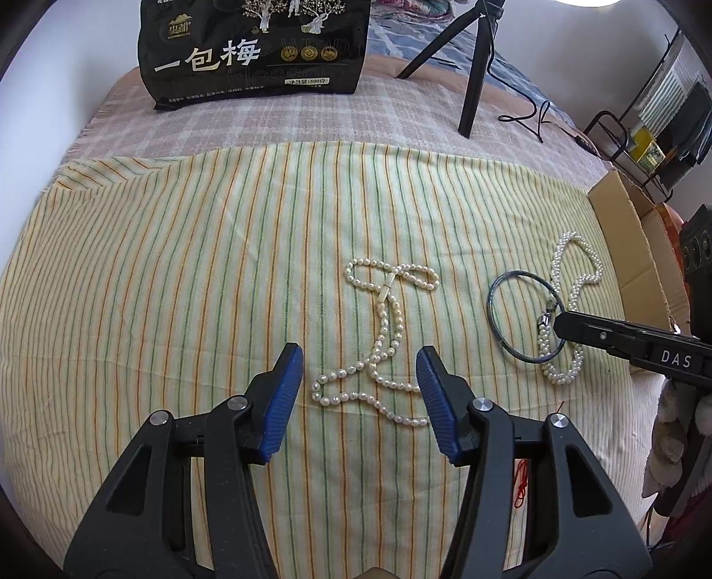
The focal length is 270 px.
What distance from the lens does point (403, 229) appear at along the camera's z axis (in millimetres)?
174

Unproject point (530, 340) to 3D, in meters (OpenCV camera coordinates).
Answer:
(0.119, 0.041, 0.159)

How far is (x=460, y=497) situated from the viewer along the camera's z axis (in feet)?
0.366

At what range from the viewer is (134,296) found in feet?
0.397

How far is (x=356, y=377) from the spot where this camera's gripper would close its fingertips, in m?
0.014

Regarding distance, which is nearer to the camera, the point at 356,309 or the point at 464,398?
the point at 464,398

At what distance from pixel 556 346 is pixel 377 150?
207 millimetres

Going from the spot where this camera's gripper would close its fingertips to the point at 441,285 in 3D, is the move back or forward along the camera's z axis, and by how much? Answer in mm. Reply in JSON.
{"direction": "forward", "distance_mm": 35}

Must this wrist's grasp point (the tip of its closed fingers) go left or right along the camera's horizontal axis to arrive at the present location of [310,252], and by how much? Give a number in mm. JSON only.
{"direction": "left", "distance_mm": 27}

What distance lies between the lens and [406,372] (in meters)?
0.138

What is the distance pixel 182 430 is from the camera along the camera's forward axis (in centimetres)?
6.2

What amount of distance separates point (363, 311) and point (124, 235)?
0.549ft

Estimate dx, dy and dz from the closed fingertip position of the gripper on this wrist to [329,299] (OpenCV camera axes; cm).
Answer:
(-1.4, -2.5, 1.6)

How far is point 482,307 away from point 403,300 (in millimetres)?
55

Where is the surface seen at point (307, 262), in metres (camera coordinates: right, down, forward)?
(-0.028, -0.010, 0.153)

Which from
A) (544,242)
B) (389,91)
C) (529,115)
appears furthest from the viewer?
(529,115)

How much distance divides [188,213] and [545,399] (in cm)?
27.0

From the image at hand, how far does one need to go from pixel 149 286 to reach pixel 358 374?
0.129 m

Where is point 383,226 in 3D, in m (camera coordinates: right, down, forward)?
(0.017, -0.035, 0.173)

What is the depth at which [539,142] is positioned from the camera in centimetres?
30.4

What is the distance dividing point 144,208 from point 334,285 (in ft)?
0.480

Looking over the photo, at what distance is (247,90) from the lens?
0.215m

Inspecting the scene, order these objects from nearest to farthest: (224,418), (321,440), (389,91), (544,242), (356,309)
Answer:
(224,418), (321,440), (356,309), (544,242), (389,91)

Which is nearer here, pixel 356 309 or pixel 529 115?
pixel 356 309

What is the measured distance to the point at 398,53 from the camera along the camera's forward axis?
1.286 ft

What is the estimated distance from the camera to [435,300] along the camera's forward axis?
0.523 feet

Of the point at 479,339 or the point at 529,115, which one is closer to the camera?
the point at 479,339
